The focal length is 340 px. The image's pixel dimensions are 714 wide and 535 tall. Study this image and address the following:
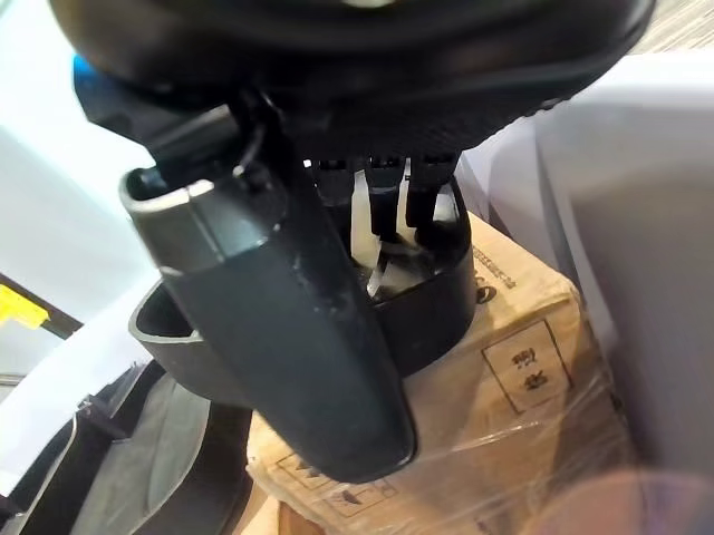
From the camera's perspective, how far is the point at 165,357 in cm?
11.6

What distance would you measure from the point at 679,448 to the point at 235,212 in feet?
0.701

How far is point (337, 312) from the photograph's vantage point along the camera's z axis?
6.3 centimetres

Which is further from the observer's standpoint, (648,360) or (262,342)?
(648,360)

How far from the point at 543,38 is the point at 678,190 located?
7.9 cm

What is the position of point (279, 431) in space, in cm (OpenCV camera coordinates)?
(-1.6, 3.5, 7.5)

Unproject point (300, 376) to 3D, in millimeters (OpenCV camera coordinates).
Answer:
(-11, 20, 67)

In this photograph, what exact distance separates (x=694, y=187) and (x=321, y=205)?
104mm

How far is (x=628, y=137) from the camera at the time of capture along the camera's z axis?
0.264 ft

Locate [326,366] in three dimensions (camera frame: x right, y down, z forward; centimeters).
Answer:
(-0.5, 1.8, 6.7)

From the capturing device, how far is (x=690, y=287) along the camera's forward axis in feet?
0.366

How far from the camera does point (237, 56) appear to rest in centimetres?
4.4

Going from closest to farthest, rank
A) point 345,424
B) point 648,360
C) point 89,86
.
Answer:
point 89,86 < point 345,424 < point 648,360

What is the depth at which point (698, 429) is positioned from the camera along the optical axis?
139mm

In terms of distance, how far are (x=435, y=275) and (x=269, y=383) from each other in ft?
0.200

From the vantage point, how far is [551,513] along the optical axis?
174mm

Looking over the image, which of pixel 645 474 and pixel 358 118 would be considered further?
pixel 645 474

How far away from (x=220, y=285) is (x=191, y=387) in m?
0.086

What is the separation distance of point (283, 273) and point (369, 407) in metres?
0.038

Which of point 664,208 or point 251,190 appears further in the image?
point 664,208

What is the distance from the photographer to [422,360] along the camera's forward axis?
11.8 centimetres

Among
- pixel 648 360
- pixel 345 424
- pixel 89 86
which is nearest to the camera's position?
pixel 89 86

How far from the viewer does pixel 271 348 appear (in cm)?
6.4
